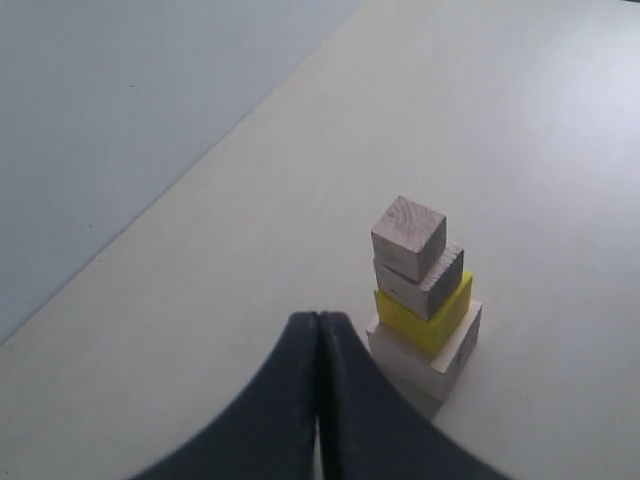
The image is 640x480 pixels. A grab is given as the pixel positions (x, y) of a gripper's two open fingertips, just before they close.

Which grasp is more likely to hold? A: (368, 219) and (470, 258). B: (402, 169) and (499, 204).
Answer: A

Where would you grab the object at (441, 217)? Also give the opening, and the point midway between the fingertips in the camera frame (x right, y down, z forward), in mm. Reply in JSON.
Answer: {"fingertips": [[359, 253], [463, 243]], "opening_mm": 78, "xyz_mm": [70, 24, 374]}

